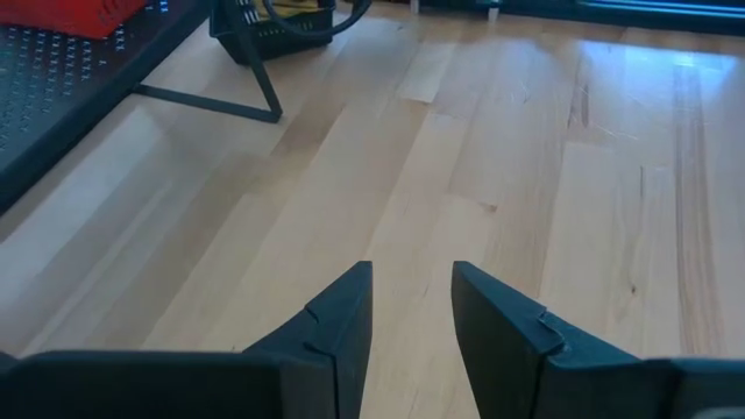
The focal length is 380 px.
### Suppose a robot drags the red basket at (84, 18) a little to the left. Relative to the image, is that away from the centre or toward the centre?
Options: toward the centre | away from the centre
away from the centre

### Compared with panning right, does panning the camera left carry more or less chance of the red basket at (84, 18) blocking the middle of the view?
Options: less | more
more

